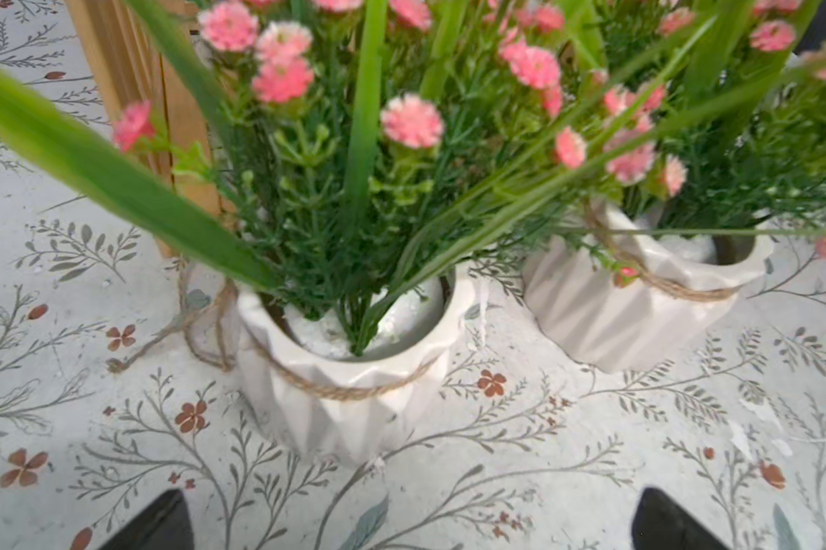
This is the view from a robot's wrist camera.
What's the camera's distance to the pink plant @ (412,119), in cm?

About 7.4 cm.

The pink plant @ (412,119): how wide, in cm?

roughly 1.0 cm

